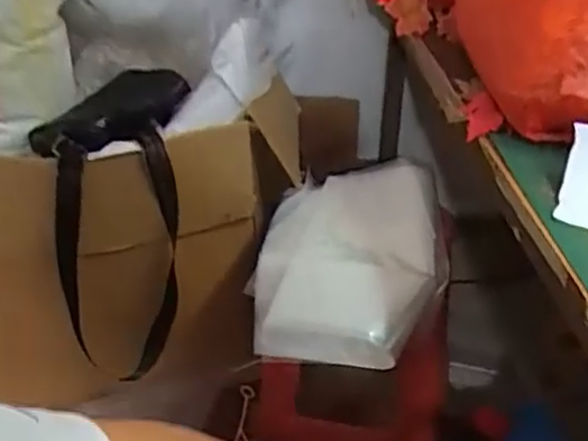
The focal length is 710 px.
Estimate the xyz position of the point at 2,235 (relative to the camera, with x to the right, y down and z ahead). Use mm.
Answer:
(-470, 25, 1190)

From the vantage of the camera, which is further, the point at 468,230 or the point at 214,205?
the point at 468,230

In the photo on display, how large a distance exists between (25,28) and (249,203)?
1.435 feet

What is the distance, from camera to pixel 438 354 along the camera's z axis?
4.250 feet

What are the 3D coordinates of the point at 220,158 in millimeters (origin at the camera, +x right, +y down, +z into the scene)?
(-120, -101, 1193)

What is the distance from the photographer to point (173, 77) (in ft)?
3.830

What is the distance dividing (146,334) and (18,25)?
556 millimetres

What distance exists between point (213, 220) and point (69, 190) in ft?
0.879

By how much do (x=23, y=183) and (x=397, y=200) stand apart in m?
0.596

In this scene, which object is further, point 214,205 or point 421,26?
point 421,26

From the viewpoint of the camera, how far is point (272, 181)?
1278mm

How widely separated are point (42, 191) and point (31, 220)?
2.78 inches

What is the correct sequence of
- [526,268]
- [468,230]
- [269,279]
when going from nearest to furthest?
[269,279]
[526,268]
[468,230]

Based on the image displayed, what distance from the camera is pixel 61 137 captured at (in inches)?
41.23

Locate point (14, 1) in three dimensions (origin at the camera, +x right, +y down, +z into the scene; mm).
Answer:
(-381, -298, 1025)

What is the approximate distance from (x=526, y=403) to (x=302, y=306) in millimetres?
591

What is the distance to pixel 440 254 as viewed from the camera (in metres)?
1.140

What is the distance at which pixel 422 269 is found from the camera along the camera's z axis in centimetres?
112.1

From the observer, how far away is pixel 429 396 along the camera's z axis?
1.333 m

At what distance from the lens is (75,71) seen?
3.887ft

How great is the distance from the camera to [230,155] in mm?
1188

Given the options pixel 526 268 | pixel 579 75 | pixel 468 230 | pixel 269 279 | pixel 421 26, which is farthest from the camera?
pixel 468 230

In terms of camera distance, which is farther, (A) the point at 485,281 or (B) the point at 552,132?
(A) the point at 485,281
